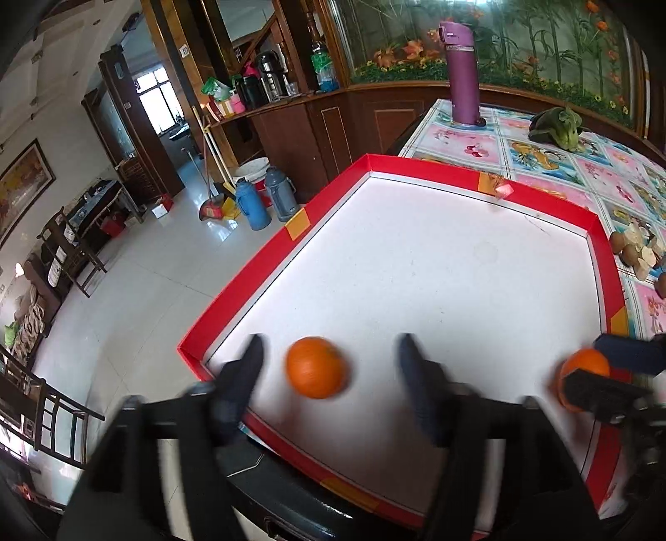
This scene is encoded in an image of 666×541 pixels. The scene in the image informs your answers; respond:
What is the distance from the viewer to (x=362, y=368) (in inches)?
5.45

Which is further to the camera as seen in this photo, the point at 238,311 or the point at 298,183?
the point at 298,183

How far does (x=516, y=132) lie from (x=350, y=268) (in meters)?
0.463

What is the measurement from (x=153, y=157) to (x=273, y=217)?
2285mm

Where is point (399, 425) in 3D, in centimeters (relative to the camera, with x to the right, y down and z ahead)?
(3.6, 7.8, 11.2)

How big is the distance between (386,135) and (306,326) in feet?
4.600

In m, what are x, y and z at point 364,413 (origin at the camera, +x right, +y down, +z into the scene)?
(0.018, 0.074, 0.121)

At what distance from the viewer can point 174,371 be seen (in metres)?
1.045

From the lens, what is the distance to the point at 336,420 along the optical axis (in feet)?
0.398

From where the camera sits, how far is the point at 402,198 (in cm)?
23.7

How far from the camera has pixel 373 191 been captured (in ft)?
0.829

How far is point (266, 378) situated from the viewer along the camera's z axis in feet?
0.477

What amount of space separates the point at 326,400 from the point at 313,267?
0.337 ft

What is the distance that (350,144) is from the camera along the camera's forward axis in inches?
54.15

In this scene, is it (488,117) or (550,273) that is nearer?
(550,273)

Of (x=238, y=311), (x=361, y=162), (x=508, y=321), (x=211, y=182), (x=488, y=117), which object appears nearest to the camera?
(x=508, y=321)

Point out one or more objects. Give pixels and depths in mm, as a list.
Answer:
- red-rimmed white tray (416, 266): 178 mm

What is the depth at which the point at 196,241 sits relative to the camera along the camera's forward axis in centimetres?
181.6
